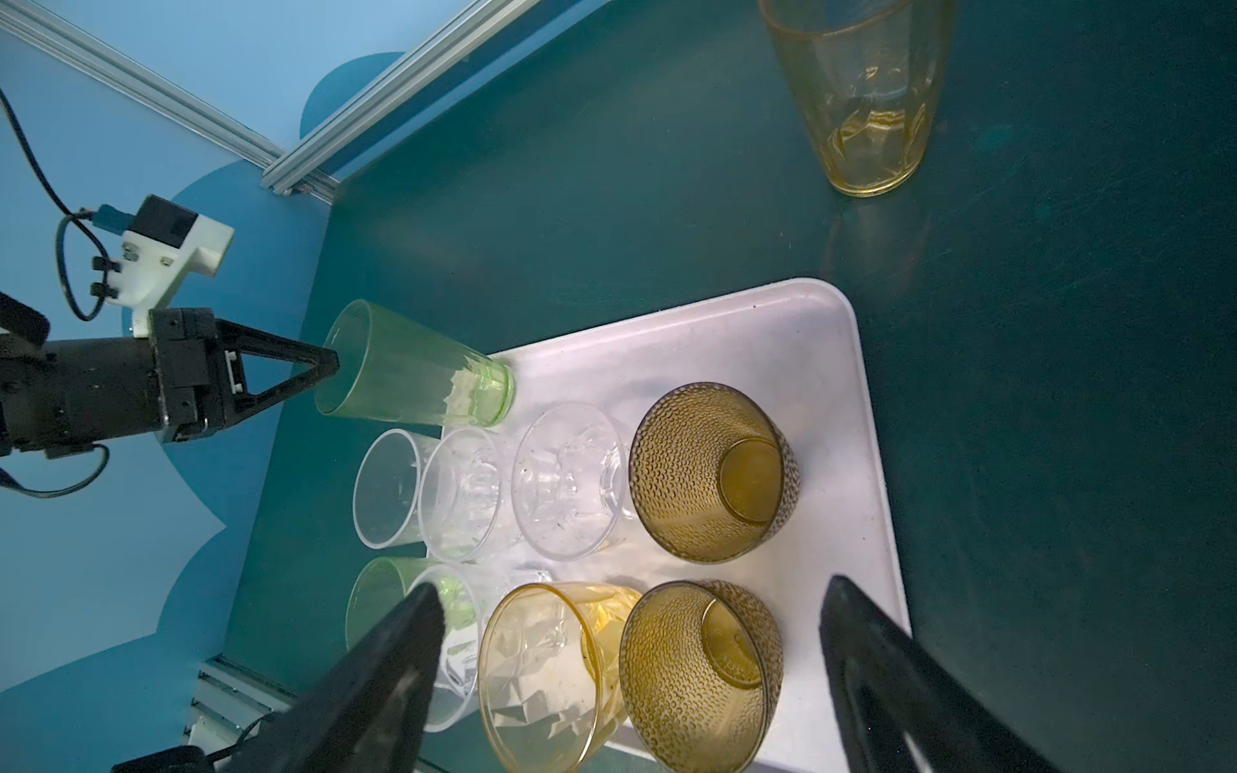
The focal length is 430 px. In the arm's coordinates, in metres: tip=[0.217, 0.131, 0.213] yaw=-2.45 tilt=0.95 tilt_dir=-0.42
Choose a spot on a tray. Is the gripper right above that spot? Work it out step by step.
Tray: pixel (770, 339)
Spot straight below the gripper: (798, 568)
Offset right in the image ≈ 0.000 m
Offset up in the image ≈ 0.136 m
Image right, in the arm's axes = (cos(yaw), sin(yaw)) = (cos(-2.45), sin(-2.45)) = (-0.770, -0.638)
Image up, in the arm's axes = (-sin(yaw), cos(yaw)) = (0.638, -0.770)
Move = offset right * image right + offset up * image up = 0.000 * (-0.770, -0.638) + 0.136 * (0.638, -0.770) = (0.087, -0.105) m
New position = tip + move = (0.217, 0.131) + (0.087, -0.105) = (0.304, 0.026) m
Length of the move = sqrt(0.087^2 + (-0.105)^2) = 0.136 m
Lined up (within 0.02 m)? 0.136 >= 0.02, so no
